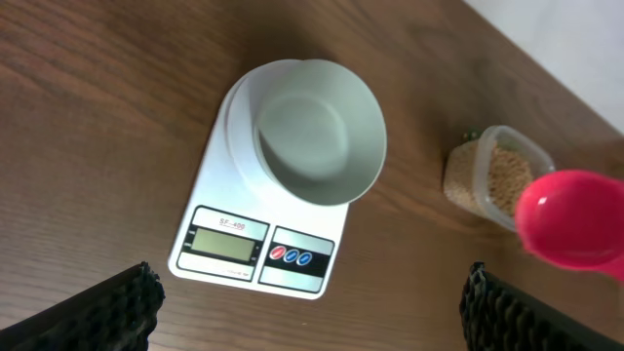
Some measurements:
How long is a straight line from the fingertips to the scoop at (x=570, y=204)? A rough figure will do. 215mm
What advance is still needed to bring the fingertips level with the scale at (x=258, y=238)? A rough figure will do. 163mm
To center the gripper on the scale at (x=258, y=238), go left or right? left
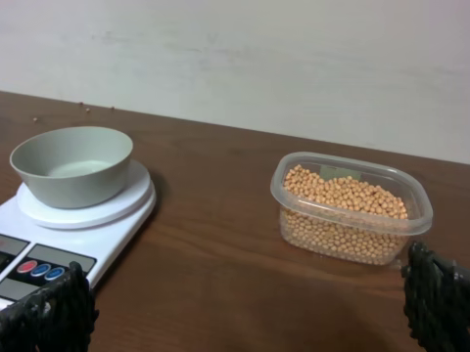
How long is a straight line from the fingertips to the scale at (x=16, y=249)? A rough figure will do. 290mm
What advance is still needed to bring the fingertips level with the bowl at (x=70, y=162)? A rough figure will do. 283mm
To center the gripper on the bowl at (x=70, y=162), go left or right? left
